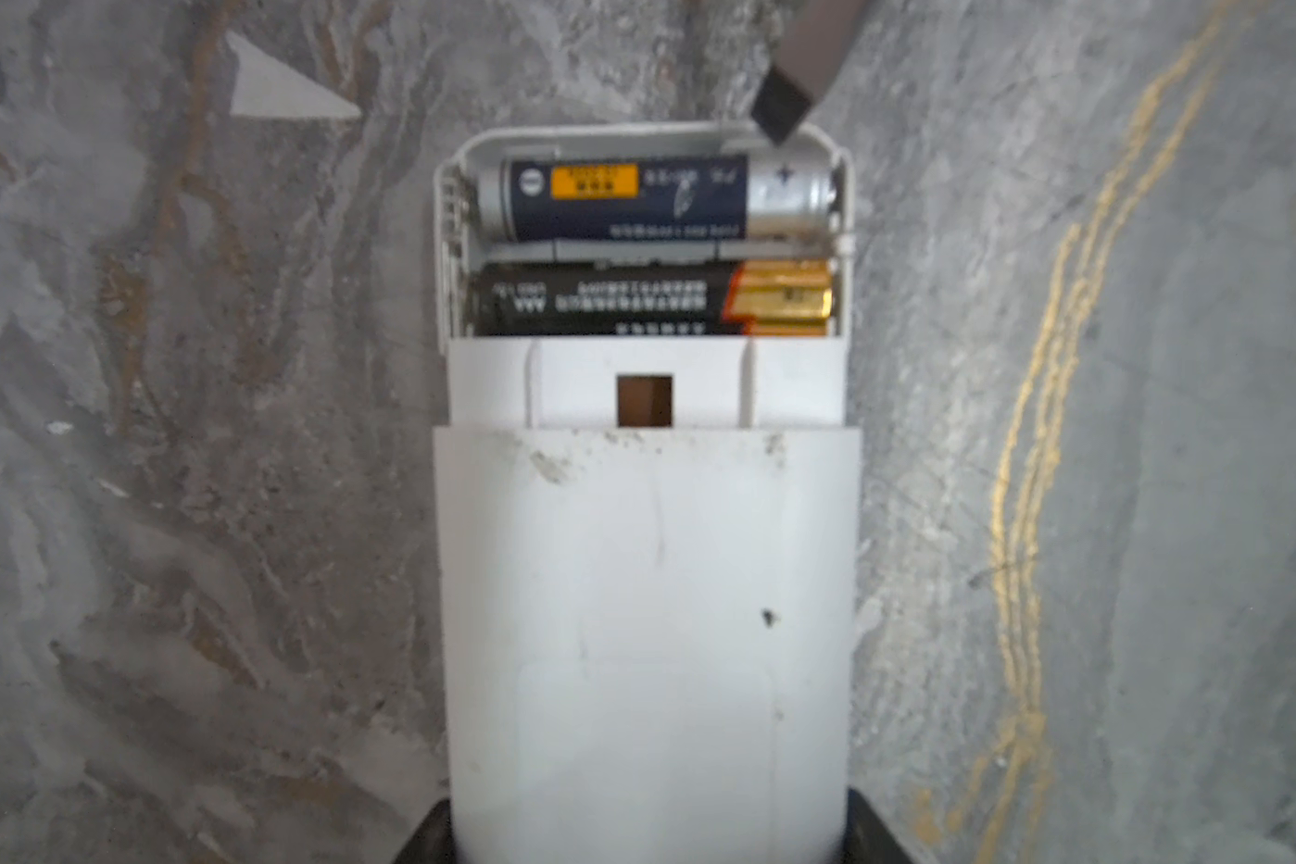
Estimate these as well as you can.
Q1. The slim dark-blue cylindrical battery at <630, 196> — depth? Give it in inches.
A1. Approximately 3.0 in

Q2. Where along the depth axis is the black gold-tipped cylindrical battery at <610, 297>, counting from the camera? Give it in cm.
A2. Approximately 7.8 cm

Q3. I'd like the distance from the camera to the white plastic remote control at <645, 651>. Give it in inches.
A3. Approximately 3.0 in

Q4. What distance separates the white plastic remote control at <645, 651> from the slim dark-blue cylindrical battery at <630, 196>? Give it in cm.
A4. Approximately 5.2 cm

